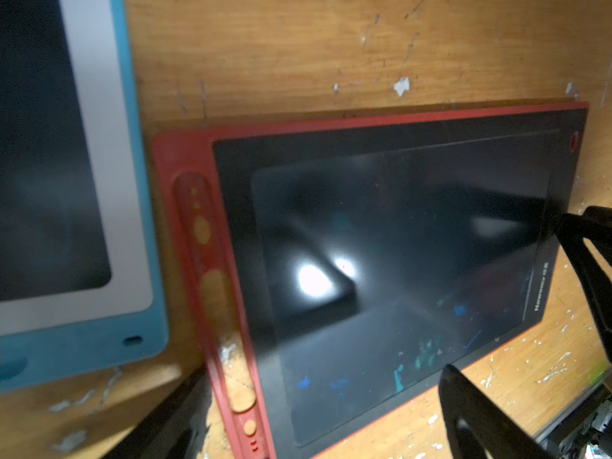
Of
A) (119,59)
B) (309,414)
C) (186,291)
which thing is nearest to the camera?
(119,59)

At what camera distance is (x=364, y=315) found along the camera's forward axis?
116 mm

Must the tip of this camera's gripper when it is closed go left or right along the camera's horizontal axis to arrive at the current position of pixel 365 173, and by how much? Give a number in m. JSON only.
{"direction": "right", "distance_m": 0.018}

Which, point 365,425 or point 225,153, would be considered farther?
point 365,425

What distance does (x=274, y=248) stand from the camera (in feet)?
0.301

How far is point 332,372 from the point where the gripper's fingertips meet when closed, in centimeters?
2.6

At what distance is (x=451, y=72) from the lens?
0.339 feet

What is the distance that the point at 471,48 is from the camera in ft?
0.341

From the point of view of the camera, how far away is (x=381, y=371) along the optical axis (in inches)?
5.12

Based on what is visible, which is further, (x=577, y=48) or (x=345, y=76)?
(x=577, y=48)

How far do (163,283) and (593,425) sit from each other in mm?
473

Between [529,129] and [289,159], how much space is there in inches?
5.15

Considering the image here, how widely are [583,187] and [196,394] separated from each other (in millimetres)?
252

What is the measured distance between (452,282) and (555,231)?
0.303 feet

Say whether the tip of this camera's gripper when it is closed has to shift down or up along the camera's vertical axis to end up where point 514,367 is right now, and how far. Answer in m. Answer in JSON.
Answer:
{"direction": "down", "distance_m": 0.052}

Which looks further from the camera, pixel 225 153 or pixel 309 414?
pixel 309 414

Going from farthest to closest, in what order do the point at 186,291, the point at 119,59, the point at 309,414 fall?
the point at 309,414 → the point at 186,291 → the point at 119,59

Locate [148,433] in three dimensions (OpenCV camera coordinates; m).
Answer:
(-0.039, 0.048, 0.065)

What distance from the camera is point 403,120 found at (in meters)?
0.099

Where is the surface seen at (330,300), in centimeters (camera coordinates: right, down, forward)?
(1.1, 2.8, 10.7)

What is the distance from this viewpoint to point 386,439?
152 mm

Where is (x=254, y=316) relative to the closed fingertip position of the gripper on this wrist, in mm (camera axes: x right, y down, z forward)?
(-23, -21, 0)

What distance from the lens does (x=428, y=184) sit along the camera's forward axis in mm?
111

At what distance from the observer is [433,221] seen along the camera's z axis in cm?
11.7

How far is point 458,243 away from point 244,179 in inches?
4.31

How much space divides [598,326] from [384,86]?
6.48 inches

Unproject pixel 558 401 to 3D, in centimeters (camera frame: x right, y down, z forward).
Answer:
(27.0, 17.2, 25.9)
